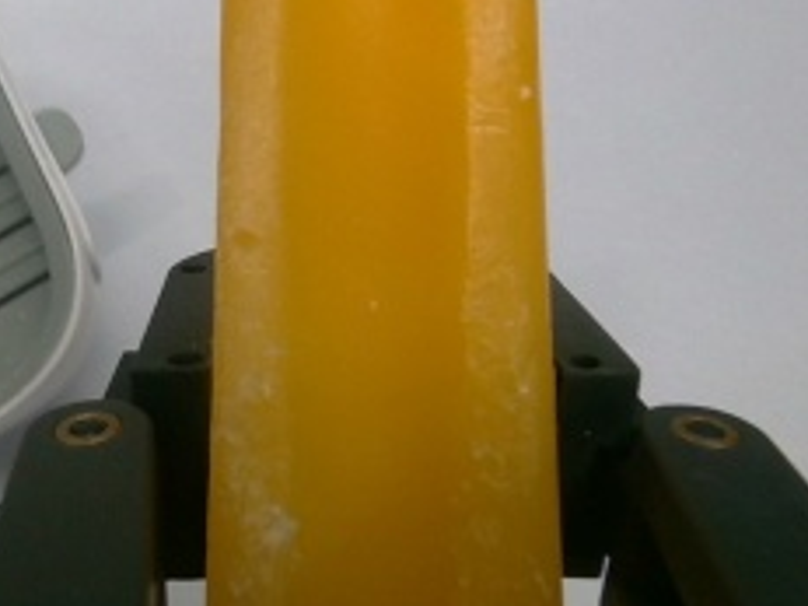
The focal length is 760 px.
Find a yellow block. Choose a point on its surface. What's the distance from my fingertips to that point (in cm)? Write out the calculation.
Where the fingertips would meet: at (338, 296), depth ≈ 10.8 cm
Yellow block: at (383, 558), depth ≈ 7.0 cm
Forward = object depth - fingertip depth = 7.0 - 10.8 = -3.8 cm
Right of the fingertips ≈ 0.2 cm
Down from the fingertips ≈ 2.6 cm
Straight-line distance = sqrt(forward^2 + right^2 + down^2) = sqrt((-3.8)^2 + 0.2^2 + 2.6^2) = 4.6 cm
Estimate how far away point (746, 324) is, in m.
0.254
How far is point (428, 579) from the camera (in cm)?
6.9
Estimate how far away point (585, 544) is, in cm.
8.5
